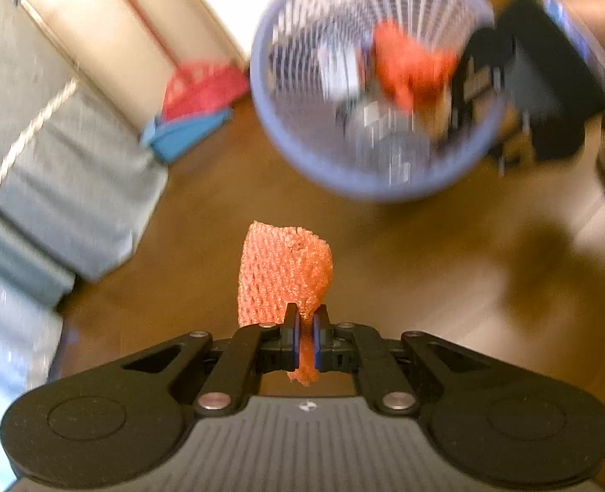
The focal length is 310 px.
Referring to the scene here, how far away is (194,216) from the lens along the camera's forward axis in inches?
23.03

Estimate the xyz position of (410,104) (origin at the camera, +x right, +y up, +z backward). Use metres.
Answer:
(0.095, 0.125, -0.247)

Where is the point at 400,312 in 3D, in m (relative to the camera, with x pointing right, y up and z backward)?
(0.097, -0.067, -0.298)

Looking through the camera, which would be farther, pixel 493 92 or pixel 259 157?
pixel 259 157

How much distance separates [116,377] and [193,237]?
1.666ft

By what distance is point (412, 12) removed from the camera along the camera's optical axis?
258 mm

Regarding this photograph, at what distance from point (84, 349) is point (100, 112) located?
556mm

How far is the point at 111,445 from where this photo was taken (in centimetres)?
4.1

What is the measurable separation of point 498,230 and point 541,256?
5.7 cm

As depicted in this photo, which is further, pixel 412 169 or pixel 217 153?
pixel 217 153

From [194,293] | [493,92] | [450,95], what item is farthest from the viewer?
[194,293]

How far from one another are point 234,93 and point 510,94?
77.3 centimetres

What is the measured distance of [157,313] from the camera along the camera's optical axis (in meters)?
0.48

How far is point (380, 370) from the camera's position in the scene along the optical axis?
0.07m

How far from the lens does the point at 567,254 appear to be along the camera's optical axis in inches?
9.10

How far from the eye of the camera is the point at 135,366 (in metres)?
0.07

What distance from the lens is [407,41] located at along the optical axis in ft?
0.80

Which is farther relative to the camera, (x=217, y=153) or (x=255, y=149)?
(x=217, y=153)

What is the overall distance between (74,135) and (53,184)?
12.2cm

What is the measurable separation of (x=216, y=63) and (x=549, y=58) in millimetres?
833

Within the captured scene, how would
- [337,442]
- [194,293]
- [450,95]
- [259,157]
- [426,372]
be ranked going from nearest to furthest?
[337,442]
[426,372]
[450,95]
[194,293]
[259,157]

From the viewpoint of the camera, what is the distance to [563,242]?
23.9 centimetres

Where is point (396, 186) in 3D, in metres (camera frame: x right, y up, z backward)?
(0.076, 0.048, -0.244)
